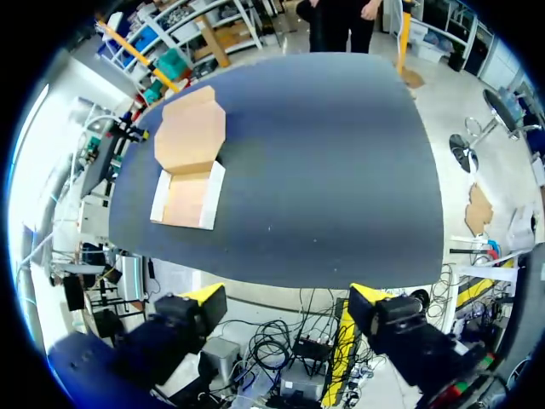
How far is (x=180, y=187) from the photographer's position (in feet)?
1.35

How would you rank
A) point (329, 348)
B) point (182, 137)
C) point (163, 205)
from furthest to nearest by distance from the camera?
point (329, 348) > point (163, 205) > point (182, 137)

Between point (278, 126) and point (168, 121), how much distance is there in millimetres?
293

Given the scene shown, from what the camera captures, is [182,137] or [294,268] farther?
[182,137]

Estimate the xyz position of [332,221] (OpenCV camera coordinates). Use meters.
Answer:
(0.084, 0.004, 0.307)

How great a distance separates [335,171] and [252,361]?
1172mm

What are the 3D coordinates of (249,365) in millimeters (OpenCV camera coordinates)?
(-229, 942, 839)

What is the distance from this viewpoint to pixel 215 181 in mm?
357

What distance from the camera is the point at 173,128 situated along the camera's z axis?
13.51 inches

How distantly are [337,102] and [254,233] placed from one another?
1.175 feet

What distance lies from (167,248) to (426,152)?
0.67 m

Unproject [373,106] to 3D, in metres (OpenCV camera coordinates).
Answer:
(0.211, -0.269, 0.326)

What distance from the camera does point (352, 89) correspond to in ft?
1.14

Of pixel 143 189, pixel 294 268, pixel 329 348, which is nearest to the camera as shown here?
pixel 294 268

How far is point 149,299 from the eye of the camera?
1.34 meters

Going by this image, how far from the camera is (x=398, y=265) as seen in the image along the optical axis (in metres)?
0.26

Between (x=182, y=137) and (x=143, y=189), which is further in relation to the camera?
(x=143, y=189)

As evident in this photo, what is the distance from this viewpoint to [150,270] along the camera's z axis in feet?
4.46

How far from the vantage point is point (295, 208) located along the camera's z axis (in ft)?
1.07

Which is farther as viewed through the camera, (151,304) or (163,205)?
(151,304)

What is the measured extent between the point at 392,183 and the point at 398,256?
0.447 ft

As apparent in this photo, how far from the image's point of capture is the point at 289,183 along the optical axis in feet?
1.11

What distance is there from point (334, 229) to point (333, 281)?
0.09 m
